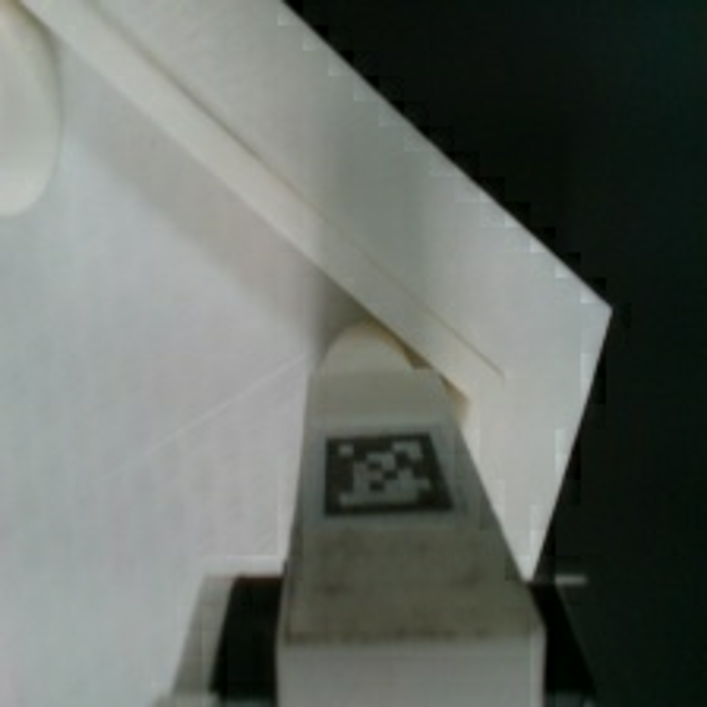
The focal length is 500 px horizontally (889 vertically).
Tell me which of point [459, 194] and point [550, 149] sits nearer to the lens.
point [459, 194]
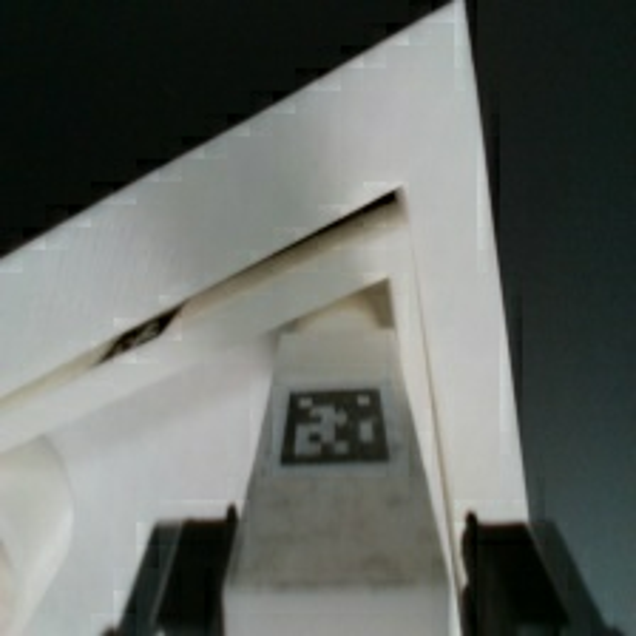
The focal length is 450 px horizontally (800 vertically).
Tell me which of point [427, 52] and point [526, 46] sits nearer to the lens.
point [427, 52]
